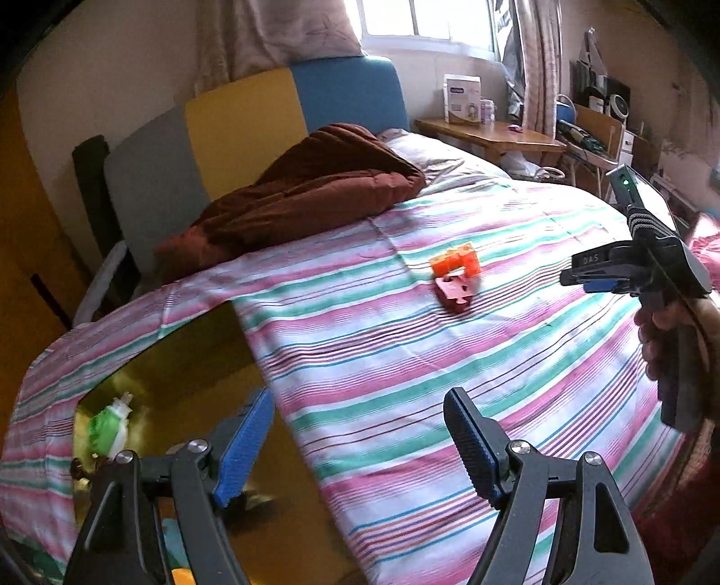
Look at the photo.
The camera's distance to the point at (364, 378) comes out to 9.8 inches.
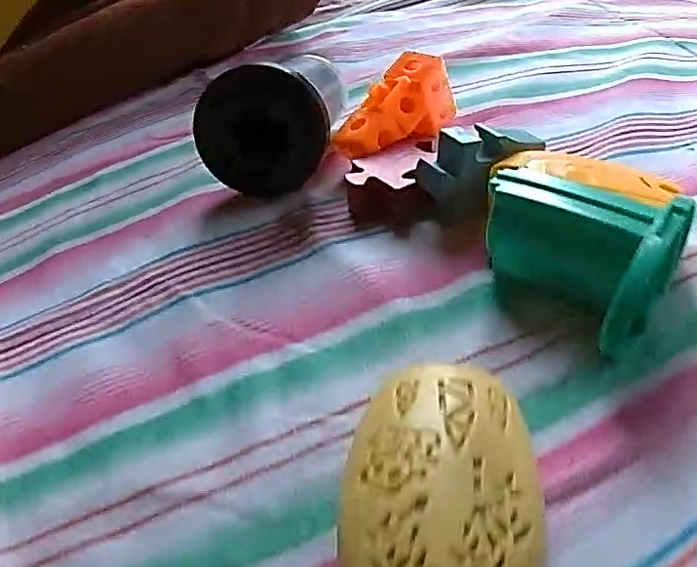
The camera's distance to the point at (694, 423) comes out to 5.6 inches.
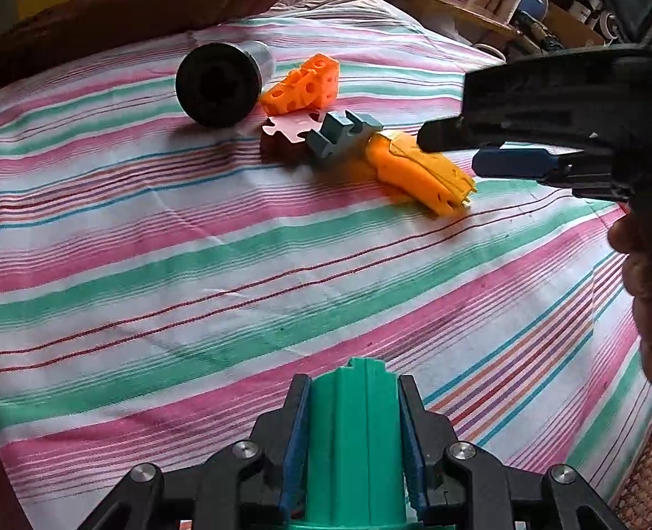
The camera's distance to the point at (476, 415) comes out to 5.2 inches.
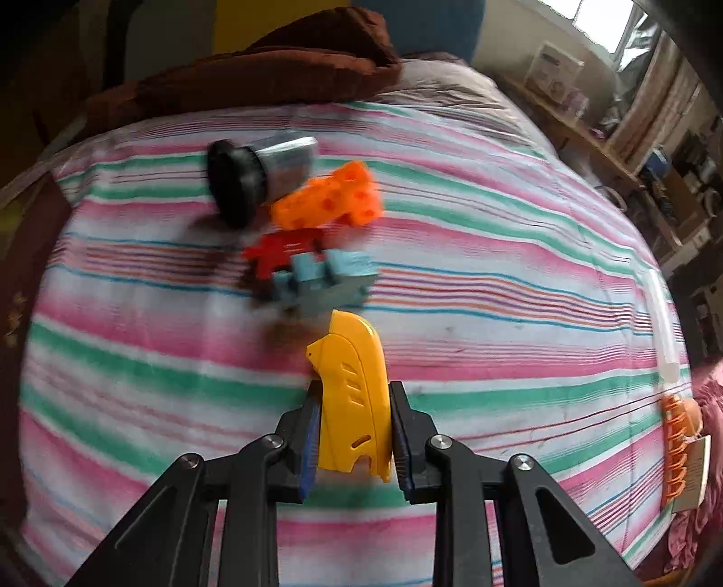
The camera's distance to the point at (232, 448) comes out to 4.5 inches.
